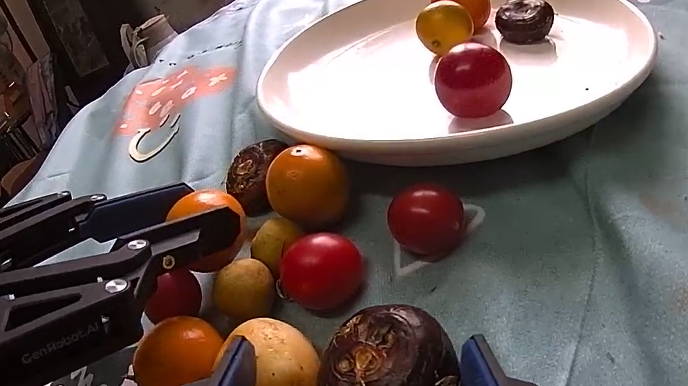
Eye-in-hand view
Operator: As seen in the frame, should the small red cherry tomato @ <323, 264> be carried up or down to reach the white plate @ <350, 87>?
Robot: Up.
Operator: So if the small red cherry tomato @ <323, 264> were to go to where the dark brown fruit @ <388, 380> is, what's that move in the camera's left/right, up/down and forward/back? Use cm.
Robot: Right: 2.1cm / down: 2.8cm / back: 4.6cm.
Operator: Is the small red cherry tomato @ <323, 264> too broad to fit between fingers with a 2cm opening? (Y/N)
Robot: Y.
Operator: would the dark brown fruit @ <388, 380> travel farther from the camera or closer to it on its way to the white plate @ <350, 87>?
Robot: Farther.
